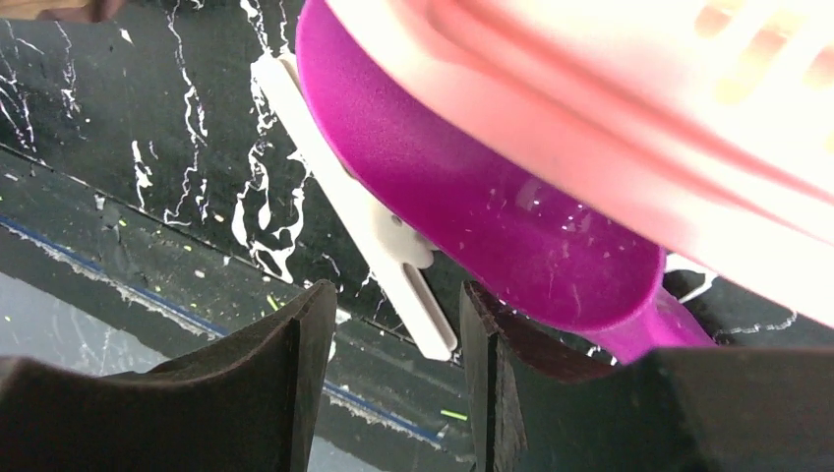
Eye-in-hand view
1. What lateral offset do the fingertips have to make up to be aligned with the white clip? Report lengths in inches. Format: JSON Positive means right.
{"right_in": -0.1}
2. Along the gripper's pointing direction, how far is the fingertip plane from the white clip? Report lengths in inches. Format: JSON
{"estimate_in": 1.3}
